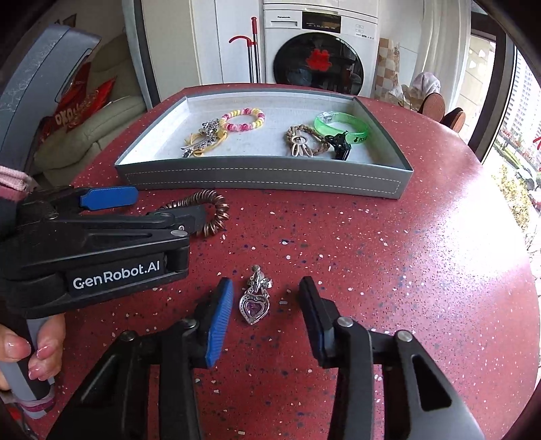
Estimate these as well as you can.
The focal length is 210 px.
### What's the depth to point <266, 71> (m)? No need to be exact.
That's 0.91 m.

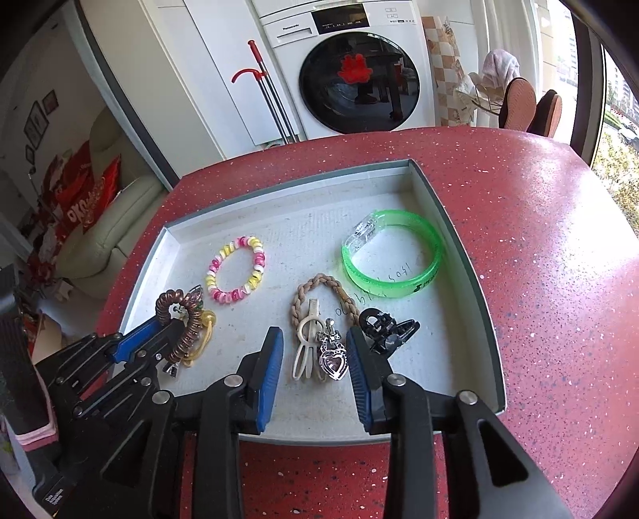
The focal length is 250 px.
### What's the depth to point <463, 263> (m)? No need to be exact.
That's 0.13 m.

